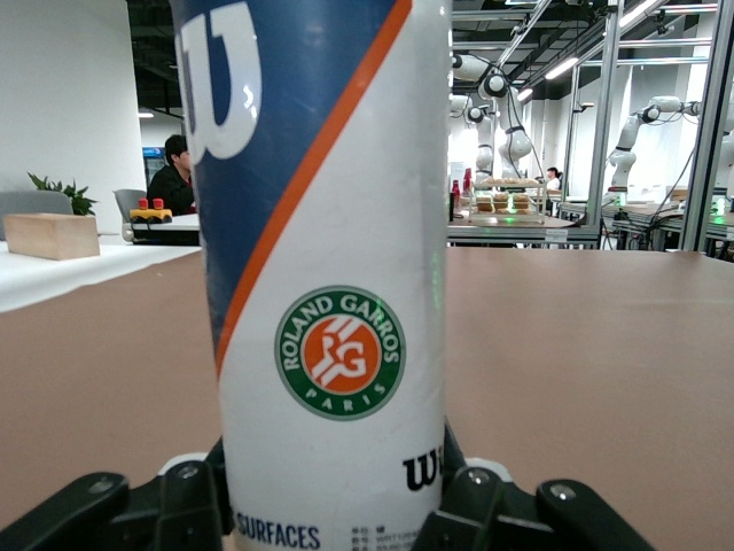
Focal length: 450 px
the tall tennis ball can vertical displacement from TCP boresight, wrist camera (inches; count up as positive): 3
